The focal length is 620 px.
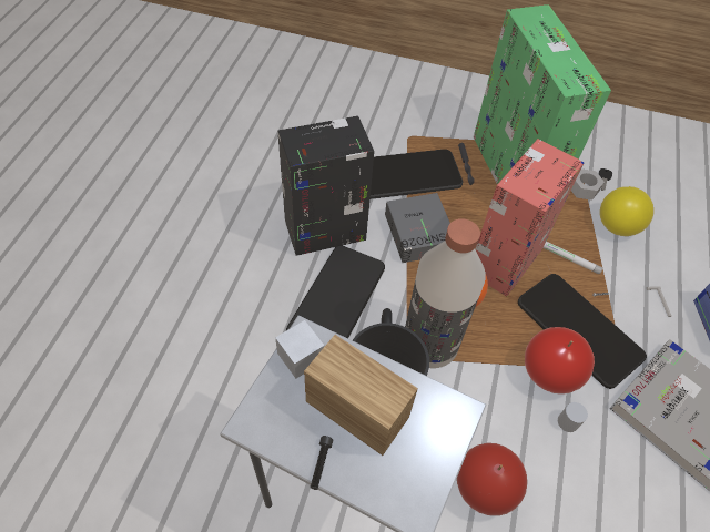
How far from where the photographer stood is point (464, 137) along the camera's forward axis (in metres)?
0.947

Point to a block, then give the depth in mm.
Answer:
[358, 394], 418 mm

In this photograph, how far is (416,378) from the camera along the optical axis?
19.08 inches

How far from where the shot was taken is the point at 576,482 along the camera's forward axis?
2.148ft

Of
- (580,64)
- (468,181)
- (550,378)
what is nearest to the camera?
(550,378)

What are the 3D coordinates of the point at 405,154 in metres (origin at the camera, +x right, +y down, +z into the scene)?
(0.074, -0.163, 0.909)

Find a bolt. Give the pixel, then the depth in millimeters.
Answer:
[321, 460], 438 millimeters

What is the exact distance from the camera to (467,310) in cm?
62.6

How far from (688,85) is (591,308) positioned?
1.716ft

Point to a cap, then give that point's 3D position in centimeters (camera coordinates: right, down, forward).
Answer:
(572, 417), at (23.4, 16.2, 66.5)

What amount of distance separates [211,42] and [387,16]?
31.2 cm

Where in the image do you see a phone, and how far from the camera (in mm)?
[341, 290], 770 mm

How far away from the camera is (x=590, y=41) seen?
3.383 ft

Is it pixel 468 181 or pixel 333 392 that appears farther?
pixel 468 181

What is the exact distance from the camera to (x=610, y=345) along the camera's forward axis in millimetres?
741

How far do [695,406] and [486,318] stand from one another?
0.246 m

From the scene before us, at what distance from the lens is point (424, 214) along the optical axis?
818 mm

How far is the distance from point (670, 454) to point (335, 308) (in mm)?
405

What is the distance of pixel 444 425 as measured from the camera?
18.26 inches

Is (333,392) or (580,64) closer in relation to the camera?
(333,392)

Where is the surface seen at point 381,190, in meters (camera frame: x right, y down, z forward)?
(0.036, -0.106, 0.868)
